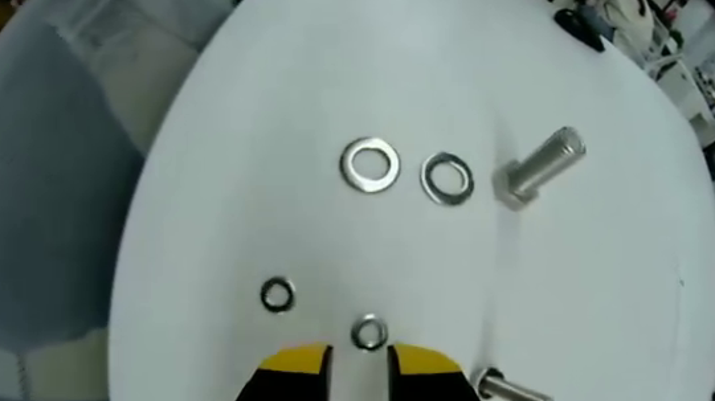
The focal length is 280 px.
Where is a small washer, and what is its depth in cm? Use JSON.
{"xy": [370, 331], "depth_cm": 13.9}
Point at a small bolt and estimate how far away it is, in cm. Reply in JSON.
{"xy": [513, 393], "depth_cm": 9.7}
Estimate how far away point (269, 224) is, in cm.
15.2
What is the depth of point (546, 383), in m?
0.131
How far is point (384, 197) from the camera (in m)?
0.160
